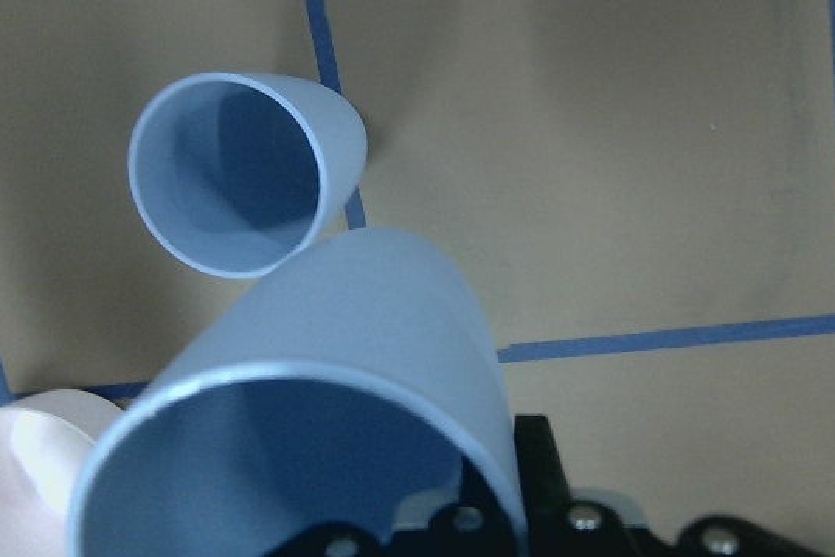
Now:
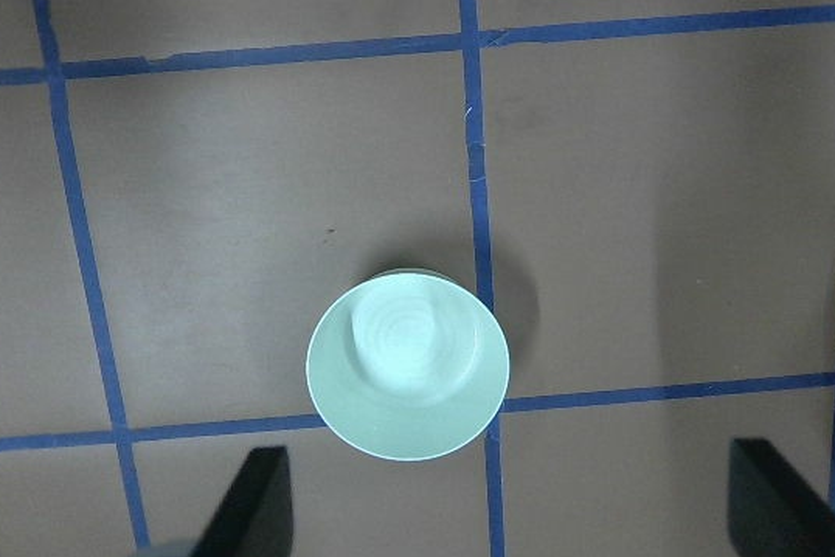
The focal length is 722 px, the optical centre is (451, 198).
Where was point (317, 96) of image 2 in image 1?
[674, 386]
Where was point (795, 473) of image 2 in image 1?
on the gripper
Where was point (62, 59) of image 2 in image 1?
hidden
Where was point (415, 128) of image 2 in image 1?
[792, 417]
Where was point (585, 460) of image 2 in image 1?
out of view
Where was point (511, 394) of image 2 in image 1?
out of view
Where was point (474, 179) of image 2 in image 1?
out of view
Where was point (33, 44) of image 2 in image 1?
hidden
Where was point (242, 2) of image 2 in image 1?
[589, 289]
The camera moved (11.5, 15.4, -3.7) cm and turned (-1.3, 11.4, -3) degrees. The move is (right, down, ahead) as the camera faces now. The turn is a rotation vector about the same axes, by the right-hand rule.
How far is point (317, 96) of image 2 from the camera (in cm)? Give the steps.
In image 1: (674, 386)
Lens distortion: small
Without the rotation = (674, 386) rotated by (1.3, -11.4, 3) degrees = (514, 369)
Parallax in y = 369 - 96 = 273 px
Pixels from centre = 369 - 198 = 171 px
Depth = (focal length × move down - pixels from centre × move ahead) / parallax = (722 × 15.4 - 171 × (-3.7)) / 273 = (11118.8 - (-632.7)) / 273 = 11751.5 / 273 = 43.0 cm
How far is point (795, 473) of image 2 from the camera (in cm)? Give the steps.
In image 1: it moves with the camera, so can't triangulate
Estimated depth ≈ 12.8 cm
